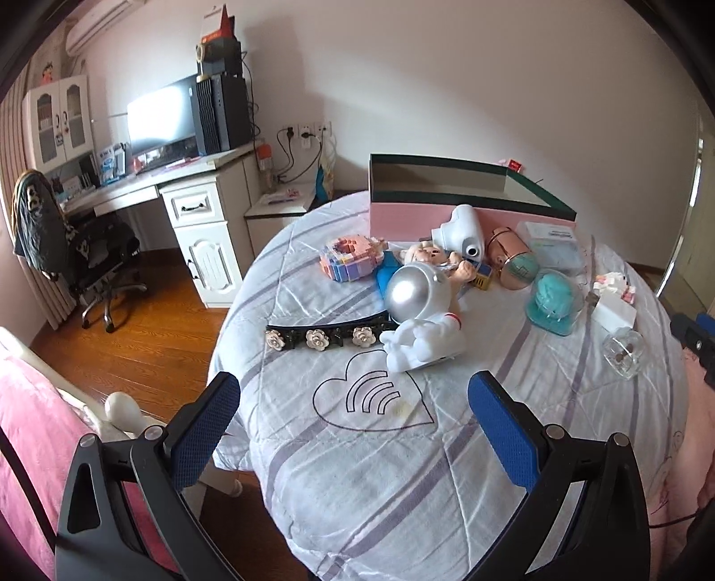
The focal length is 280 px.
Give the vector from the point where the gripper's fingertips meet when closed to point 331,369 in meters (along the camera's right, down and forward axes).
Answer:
(-0.012, 0.013, 0.041)

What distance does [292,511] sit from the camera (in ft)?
0.374

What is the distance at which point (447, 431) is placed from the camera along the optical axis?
0.133 meters

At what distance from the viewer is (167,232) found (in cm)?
163.9

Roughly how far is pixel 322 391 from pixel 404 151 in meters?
1.409

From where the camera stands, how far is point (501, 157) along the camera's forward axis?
1.233 meters

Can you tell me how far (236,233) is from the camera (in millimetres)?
1093

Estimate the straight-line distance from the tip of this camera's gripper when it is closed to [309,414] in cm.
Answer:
4.5

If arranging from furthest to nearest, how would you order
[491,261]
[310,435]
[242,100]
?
[242,100]
[491,261]
[310,435]

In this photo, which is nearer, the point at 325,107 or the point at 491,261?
the point at 491,261

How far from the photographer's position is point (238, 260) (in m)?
1.139

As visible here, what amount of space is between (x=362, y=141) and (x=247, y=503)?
1.610 metres

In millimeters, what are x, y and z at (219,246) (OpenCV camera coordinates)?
(-564, -208, 1070)

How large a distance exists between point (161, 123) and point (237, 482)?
1.708 meters

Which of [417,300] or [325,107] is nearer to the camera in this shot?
[417,300]

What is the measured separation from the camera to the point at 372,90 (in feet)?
3.573

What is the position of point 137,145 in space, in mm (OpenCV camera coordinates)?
(-1260, -880, 1070)

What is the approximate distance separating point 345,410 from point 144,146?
178.3cm

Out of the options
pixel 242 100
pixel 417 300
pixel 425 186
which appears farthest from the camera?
pixel 242 100

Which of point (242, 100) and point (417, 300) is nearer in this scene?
point (417, 300)

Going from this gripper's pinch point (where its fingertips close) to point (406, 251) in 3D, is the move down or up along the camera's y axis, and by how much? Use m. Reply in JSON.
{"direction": "up", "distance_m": 0.074}

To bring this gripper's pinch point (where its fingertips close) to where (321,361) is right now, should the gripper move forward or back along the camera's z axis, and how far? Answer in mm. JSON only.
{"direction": "forward", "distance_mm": 46}

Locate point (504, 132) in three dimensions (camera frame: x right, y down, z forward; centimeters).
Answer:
(83.7, -88.5, 114.4)

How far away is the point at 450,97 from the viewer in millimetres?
1073

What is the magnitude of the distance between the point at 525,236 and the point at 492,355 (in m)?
0.157

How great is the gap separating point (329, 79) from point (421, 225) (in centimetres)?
126.6

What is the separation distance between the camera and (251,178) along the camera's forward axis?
117.6cm
